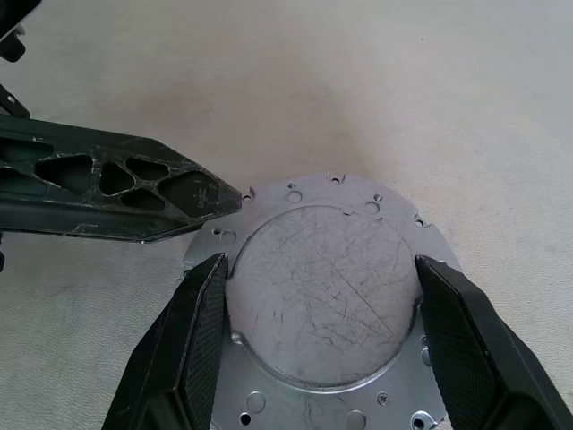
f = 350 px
### Which is further off, the surface at 276,270 or the surface at 136,362?
surface at 276,270

### How far is the surface at 476,210 beyond the surface at 142,152 as seen from the camera (millimetres)? Digits only.
60

### camera to the surface at 501,203 distance pls
[millimetres] Digits only.
144

### What's the camera depth reading for the surface at 306,208 (millimetres)? Digits only.
109

